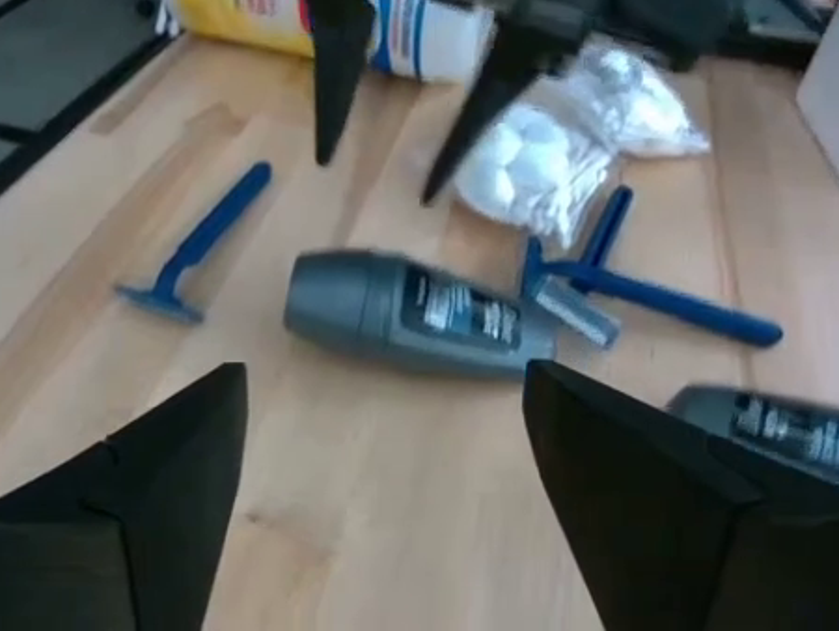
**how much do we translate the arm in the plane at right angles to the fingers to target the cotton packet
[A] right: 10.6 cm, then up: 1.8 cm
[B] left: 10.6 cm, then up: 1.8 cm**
[A]

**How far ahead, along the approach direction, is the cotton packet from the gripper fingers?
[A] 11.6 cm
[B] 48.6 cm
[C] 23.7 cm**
[C]

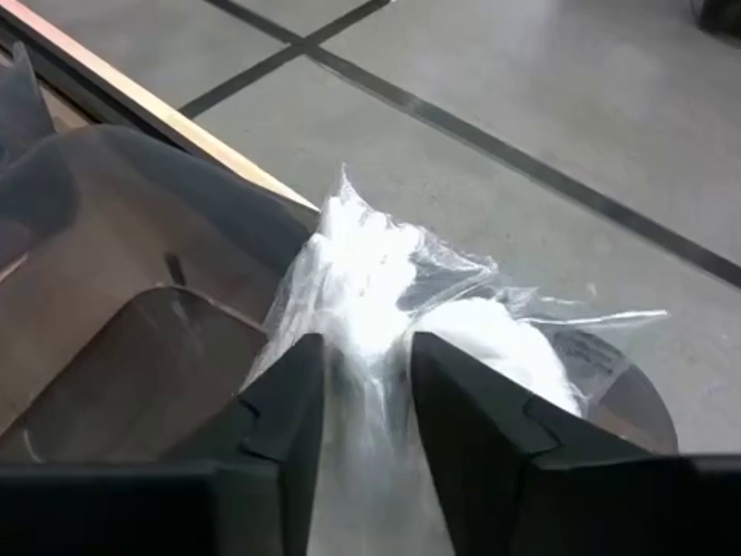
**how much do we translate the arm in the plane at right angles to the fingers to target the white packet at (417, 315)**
right: 1.0 cm, then up: 0.7 cm

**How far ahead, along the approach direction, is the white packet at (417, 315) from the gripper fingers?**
0.8 cm

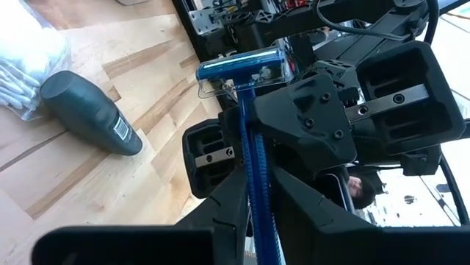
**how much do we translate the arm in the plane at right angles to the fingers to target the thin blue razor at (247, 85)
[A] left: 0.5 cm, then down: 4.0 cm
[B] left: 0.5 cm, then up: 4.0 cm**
[B]

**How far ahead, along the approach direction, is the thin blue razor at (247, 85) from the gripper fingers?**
0.8 cm

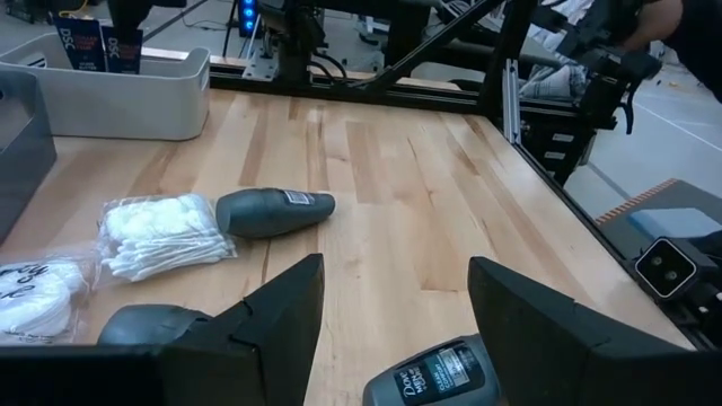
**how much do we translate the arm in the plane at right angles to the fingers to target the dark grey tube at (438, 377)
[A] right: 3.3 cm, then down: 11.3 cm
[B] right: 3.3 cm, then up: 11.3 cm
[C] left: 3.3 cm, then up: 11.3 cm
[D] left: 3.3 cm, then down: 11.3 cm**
[A]

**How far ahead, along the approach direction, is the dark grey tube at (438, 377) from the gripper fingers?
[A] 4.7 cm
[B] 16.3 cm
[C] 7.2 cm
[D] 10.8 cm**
[C]

